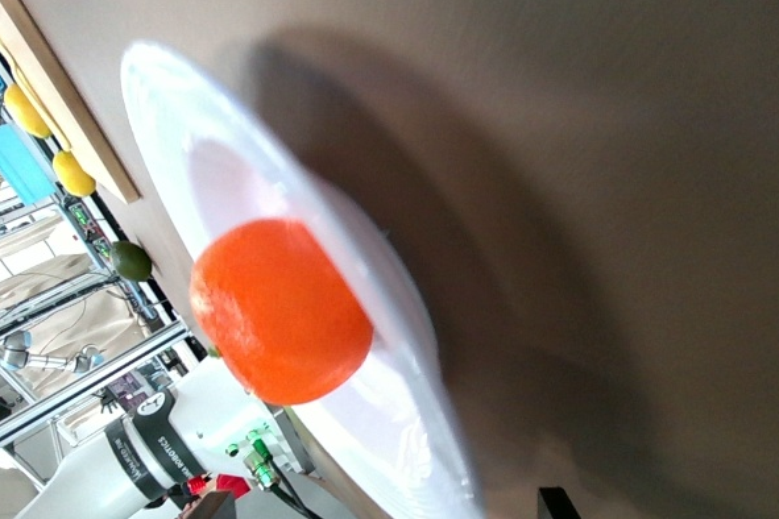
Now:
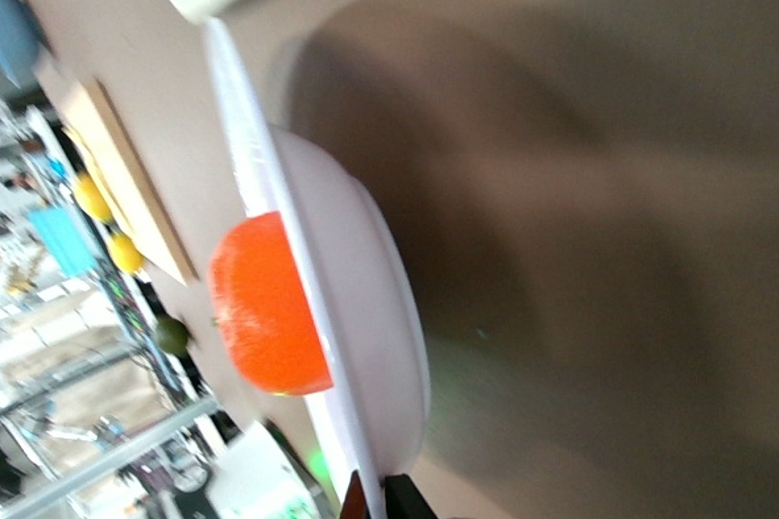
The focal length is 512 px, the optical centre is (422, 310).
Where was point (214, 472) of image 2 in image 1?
[174, 397]
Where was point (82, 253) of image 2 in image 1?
[39, 178]
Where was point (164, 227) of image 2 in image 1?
[97, 140]
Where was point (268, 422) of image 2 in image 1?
hidden
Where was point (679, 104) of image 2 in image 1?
out of view
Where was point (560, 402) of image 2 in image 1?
[468, 311]
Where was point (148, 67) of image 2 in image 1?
out of view
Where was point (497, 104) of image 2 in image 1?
out of view
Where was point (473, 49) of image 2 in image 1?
out of view
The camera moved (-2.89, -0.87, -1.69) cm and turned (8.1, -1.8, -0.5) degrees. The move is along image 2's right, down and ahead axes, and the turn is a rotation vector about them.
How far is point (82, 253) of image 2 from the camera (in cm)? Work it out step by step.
Match in image 1: (39, 178)
Lens distortion: small
Without the rotation = (39, 178) rotated by (-8.1, 1.8, 0.5) degrees = (74, 252)
Disparity in x = 74 - 82 = -8 px, too small to triangulate
Depth ≈ 226.7 cm
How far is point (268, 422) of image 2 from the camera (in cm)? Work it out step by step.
Match in image 1: hidden, so can't triangulate
Depth ≈ 71.8 cm
